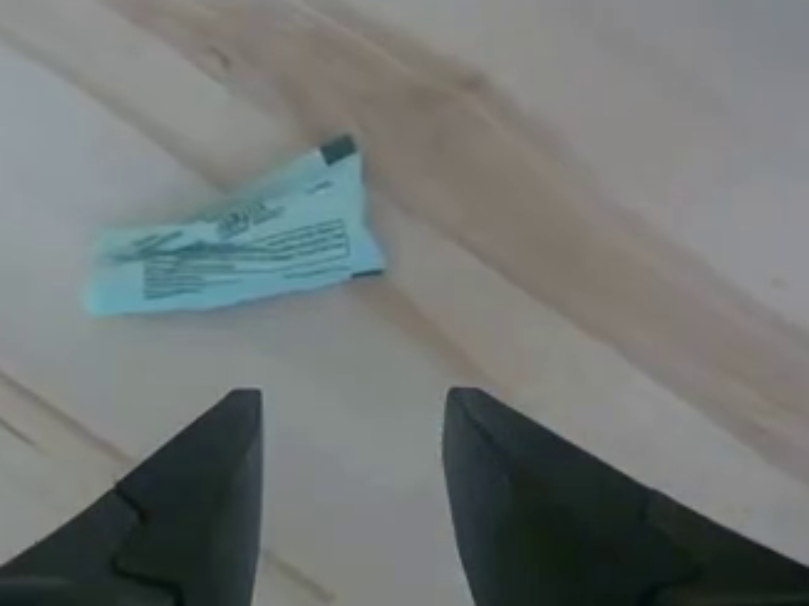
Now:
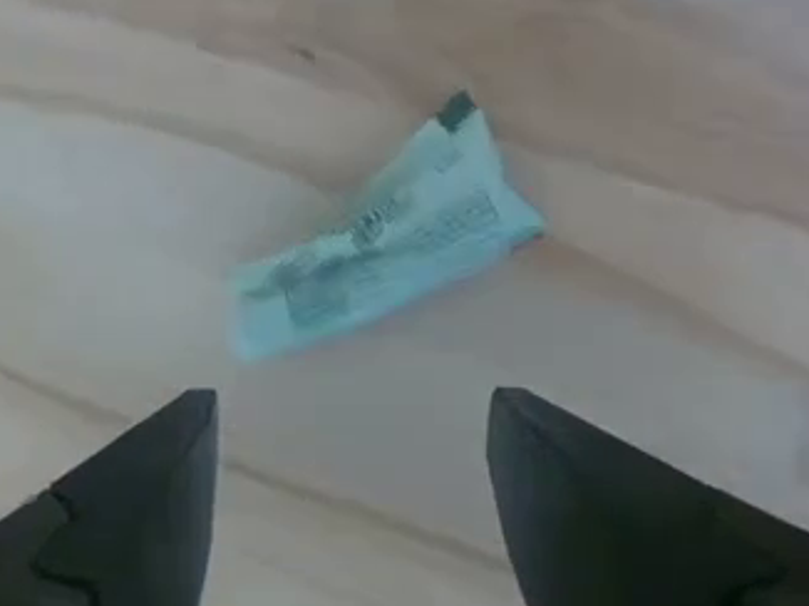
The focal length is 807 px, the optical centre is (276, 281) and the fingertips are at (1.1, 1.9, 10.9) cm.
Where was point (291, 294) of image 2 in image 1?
[150, 264]
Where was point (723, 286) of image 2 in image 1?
[512, 360]
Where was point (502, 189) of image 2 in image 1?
[358, 224]
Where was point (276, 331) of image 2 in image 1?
[127, 296]
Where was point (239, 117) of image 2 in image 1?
[149, 96]
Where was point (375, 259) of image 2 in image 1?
[233, 252]
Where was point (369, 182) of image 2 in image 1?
[247, 185]
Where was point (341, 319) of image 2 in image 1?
[188, 298]
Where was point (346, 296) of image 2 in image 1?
[198, 278]
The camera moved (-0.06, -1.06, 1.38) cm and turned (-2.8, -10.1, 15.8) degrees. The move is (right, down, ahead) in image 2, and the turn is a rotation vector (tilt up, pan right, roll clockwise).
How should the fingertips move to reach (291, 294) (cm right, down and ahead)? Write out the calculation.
Match in image 1: (150, 264)
Lens distortion: small
With the camera's turn undone = (150, 264) rotated by (2.8, 10.1, -15.8) degrees = (286, 241)
Shift in y = 241 − 294 = -53 px
Pixels from centre = 241 − 281 = -40 px
Depth = (focal length × move down − pixels from centre × move ahead) ÷ shift = (807 × (-1.06) − (-40) × 1.38) ÷ (-53) = (-855.42 − (-55.2)) ÷ (-53) = -800.22 ÷ (-53) = 15.1 cm
Right of the camera = (x − centre x) × depth ÷ focal length = (291 − 276) × 15.1 ÷ 807 = 0.3 cm
Down from the camera = (y − centre y) × depth ÷ focal length = (294 − 281) × 15.1 ÷ 807 = 0.2 cm
From the fingertips = (right, down, depth) − fingertips = (0.3, 0.2, 15.1) − (1.1, 1.9, 10.9) = (-0.8, -1.7, 4.2) cm
Between the fingers? no
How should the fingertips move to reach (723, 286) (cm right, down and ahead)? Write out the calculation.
Match in image 1: (512, 360)
Lens distortion: small
With the camera's turn undone = (512, 360) rotated by (2.8, 10.1, -15.8) degrees = (683, 233)
Shift in y = 233 − 286 = -53 px
Pixels from centre = 233 − 281 = -48 px
Depth = (focal length × move down − pixels from centre × move ahead) ÷ shift = (807 × (-1.06) − (-48) × 1.38) ÷ (-53) = (-855.42 − (-66.24)) ÷ (-53) = -789.18 ÷ (-53) = 14.9 cm
Right of the camera = (x − centre x) × depth ÷ focal length = (723 − 276) × 14.9 ÷ 807 = 8.3 cm
Down from the camera = (y − centre y) × depth ÷ focal length = (286 − 281) × 14.9 ÷ 807 = 0.1 cm
From the fingertips = (right, down, depth) − fingertips = (8.3, 0.1, 14.9) − (1.1, 1.9, 10.9) = (7.2, -1.8, 4.0) cm
Between the fingers? no
